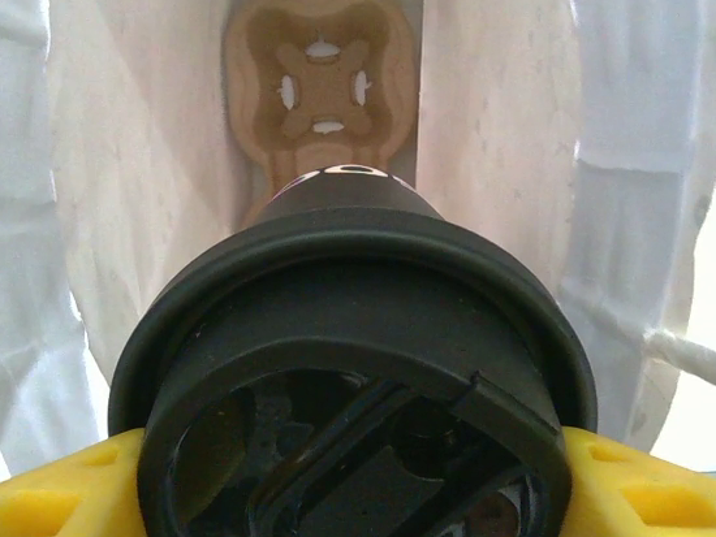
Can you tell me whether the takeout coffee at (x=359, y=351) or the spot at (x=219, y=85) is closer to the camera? the takeout coffee at (x=359, y=351)
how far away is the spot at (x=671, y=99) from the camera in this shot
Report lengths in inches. roughly 3.7in
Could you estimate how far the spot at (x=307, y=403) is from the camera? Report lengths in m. roughly 0.072m
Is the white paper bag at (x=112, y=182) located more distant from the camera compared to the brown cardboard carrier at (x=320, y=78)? no
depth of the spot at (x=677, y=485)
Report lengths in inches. roughly 2.8in
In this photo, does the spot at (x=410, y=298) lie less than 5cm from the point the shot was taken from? no
